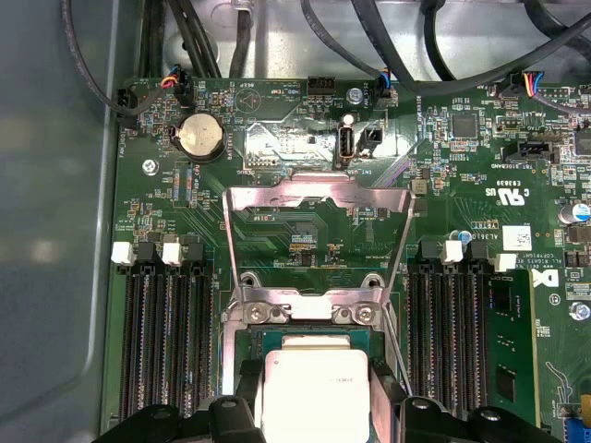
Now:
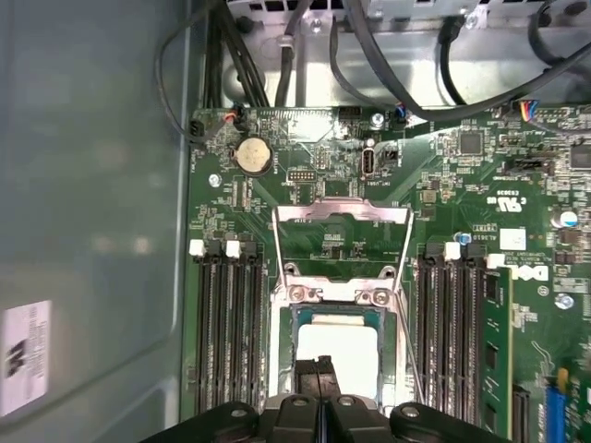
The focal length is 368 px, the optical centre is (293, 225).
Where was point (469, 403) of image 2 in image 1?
out of view
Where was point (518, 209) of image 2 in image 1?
[521, 202]
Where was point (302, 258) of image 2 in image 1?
[263, 266]
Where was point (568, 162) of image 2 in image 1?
[573, 149]
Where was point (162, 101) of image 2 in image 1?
[72, 52]
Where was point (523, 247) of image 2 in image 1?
[528, 248]
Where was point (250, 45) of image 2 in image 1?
[200, 11]
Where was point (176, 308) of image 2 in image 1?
[94, 337]
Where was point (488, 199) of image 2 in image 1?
[487, 191]
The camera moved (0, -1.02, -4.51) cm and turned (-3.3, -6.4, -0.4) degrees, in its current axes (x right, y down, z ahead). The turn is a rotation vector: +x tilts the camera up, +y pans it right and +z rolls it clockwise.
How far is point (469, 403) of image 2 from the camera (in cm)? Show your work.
Match in image 1: out of view, so can't triangulate
Depth: about 19.5 cm
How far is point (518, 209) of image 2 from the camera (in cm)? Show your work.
Match in image 1: (521, 202)
Lens distortion: small
With the camera's turn undone = (521, 202) rotated by (3.3, 6.4, 0.4) degrees = (584, 180)
Disparity in x = 584 - 518 = 66 px
Pixels from centre = 584 - 293 = 291 px
Depth = (focal length * move right - pixels from centre * move ahead) / disparity = (368 * 0 - 291 * (-4.51)) / 66 = (0 - (-1312.41)) / 66 = 1312.41 / 66 = 19.9 cm
